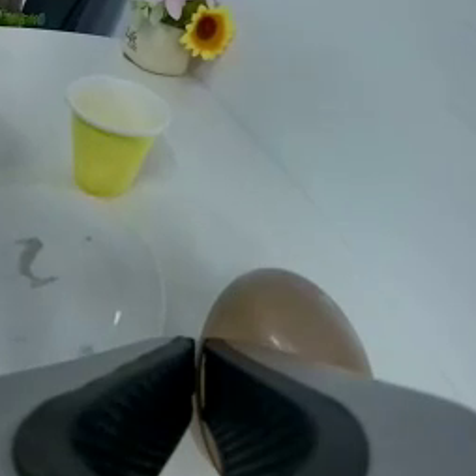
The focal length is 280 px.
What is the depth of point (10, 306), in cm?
13.8
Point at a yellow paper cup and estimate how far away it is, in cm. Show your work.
Position in the image: (120, 119)
Edge pixels: (119, 79), (119, 193)
Size in the image = 193 - 79 = 114 px
Actual size ≈ 8.9 cm
Depth = focal length * actual size / size in the image = 280 * 8.9 / 114 = 21.9 cm
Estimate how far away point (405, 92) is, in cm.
24.8
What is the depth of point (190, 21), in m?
0.360
